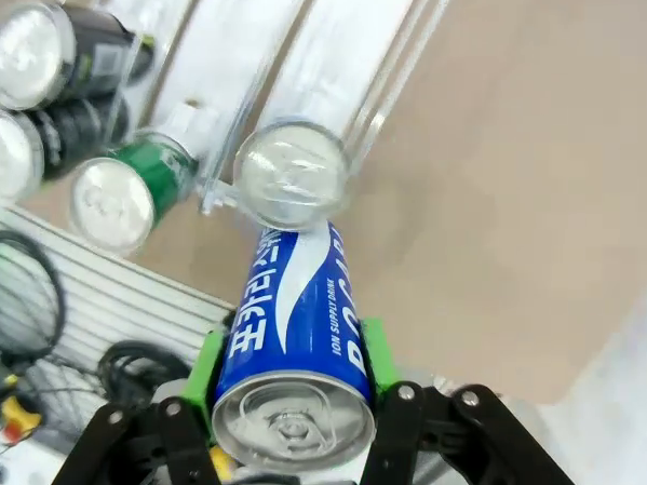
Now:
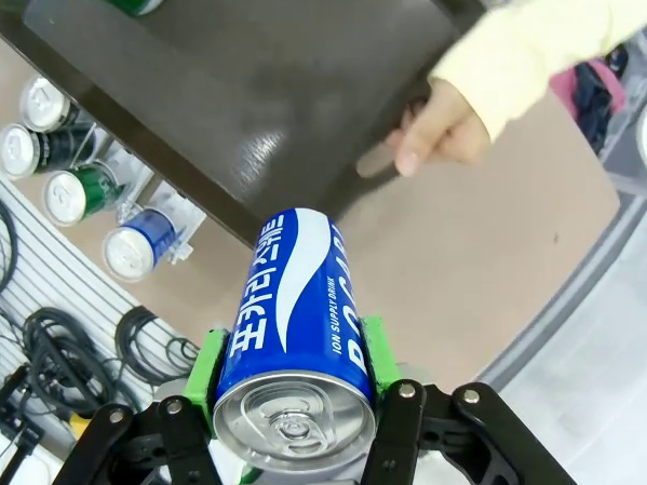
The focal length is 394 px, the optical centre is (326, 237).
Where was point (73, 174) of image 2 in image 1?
[114, 158]
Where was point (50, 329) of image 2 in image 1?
[130, 366]
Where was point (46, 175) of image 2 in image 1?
[66, 179]
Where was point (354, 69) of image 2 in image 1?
out of view
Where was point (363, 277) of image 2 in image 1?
[541, 205]
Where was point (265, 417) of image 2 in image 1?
moved
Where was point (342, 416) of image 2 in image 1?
moved
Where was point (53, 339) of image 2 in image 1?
[137, 377]
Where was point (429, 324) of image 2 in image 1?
[608, 245]
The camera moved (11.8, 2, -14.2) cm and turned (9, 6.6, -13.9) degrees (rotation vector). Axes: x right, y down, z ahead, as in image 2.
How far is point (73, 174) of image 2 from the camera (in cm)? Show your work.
In image 1: (114, 158)
Lens distortion: too large to triangulate
Depth by eye ≈ 30.4 cm
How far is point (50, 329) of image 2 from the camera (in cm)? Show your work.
In image 1: (130, 366)
Lens distortion: too large to triangulate
Depth by eye ≈ 62.9 cm
